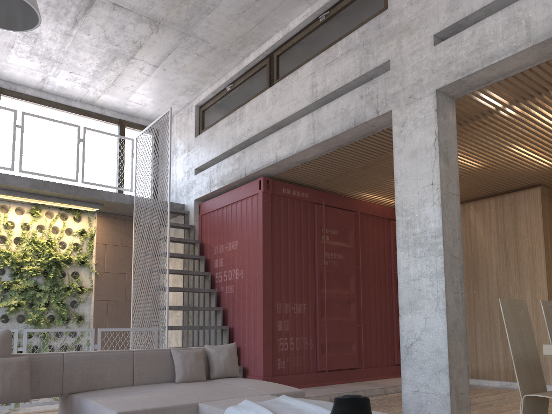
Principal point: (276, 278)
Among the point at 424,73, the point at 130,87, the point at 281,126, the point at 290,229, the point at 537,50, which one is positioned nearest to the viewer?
the point at 537,50

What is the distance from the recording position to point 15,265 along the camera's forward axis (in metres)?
7.62

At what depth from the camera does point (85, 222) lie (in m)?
8.46

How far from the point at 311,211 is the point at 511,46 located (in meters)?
3.90

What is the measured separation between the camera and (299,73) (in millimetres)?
6204

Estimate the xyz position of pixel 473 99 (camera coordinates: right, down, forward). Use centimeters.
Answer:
(198, -179, 474)

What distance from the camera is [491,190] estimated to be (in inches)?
310

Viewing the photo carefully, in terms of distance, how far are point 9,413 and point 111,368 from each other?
4397 millimetres

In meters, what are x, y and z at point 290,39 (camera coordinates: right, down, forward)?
(0.20, -3.31, 6.55)

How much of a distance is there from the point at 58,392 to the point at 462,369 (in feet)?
11.8

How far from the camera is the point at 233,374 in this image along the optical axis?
4917 millimetres

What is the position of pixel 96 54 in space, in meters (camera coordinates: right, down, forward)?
(-2.72, -3.38, 7.15)

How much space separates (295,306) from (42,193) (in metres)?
4.28

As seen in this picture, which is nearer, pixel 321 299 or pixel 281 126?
pixel 281 126

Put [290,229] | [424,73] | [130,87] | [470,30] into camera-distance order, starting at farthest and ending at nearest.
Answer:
[130,87], [290,229], [424,73], [470,30]

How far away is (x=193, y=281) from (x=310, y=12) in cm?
445

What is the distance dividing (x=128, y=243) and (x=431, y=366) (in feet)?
20.3

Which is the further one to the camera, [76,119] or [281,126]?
[76,119]

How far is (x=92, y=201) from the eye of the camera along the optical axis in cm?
777

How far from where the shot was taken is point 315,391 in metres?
6.70

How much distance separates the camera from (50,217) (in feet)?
27.2

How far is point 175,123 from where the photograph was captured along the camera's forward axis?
9128 millimetres
